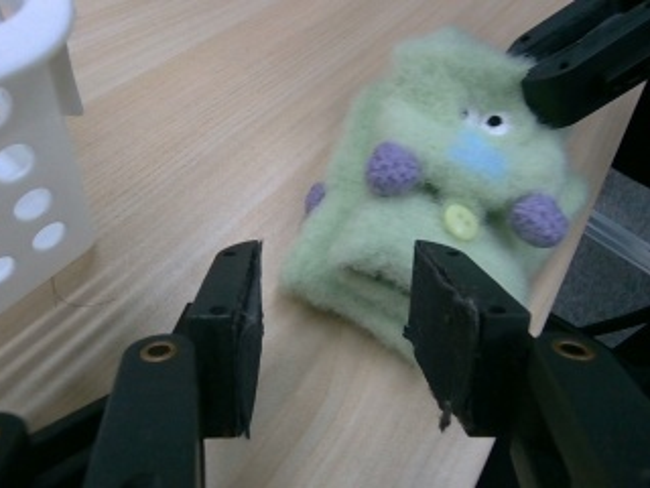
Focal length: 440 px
Question: so where's the fuzzy green toy relative to the camera? x, y, z please, in cm, axes x forward, y left, z up.
Answer: 12.1, -4.0, 1.9

Question: Where would the purple bump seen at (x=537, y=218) be in the camera's coordinate system (x forward, y left, z up)? Give x, y, z in cm.
Answer: 12.5, -6.7, 0.7

